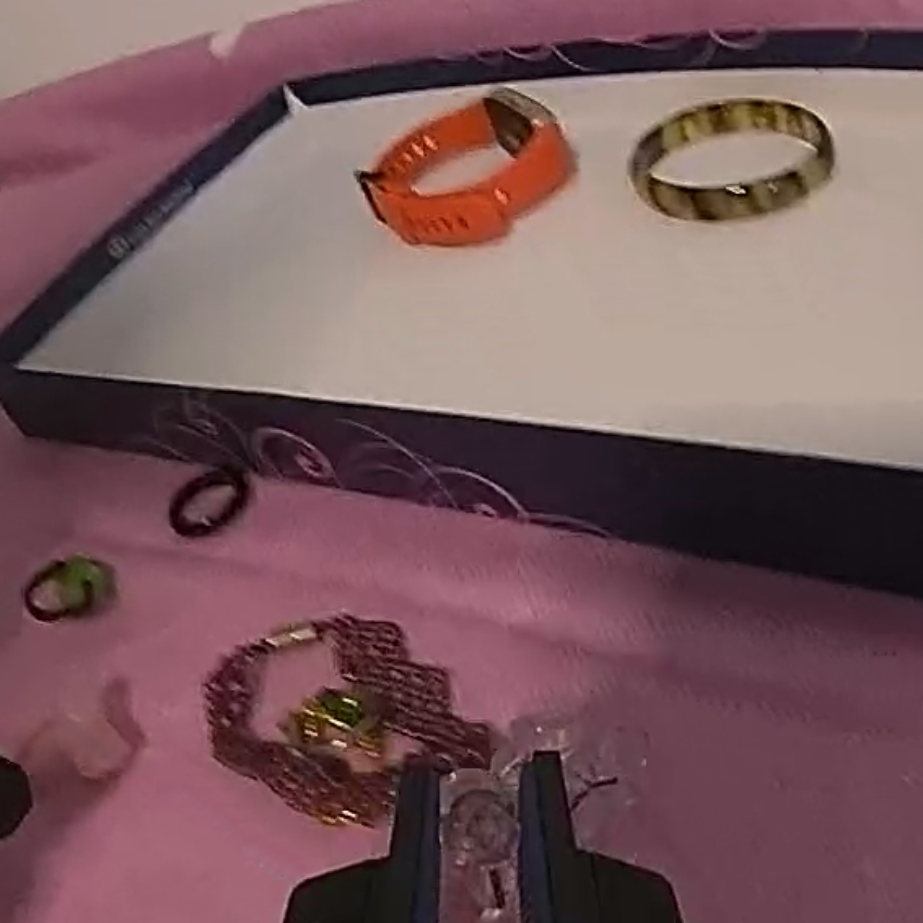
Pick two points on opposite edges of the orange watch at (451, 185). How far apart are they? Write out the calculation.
Physical size ≈ 6.2 cm
Edge pixels: (382, 220), (563, 130)
Apparent size = √((563 − 382)² + (220 − 130)²) = 202 px
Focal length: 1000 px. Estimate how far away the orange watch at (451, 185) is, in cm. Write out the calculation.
Distance from the camera = focal length × physical size / apparent size = 1000 × 6.2 / 202 = 30.7 cm
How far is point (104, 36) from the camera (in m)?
0.519
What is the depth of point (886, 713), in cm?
15.2
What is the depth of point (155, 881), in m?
0.175
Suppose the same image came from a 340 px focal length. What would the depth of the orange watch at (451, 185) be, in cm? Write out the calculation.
Distance from the camera = focal length × physical size / apparent size = 340 × 6.2 / 202 = 10.4 cm
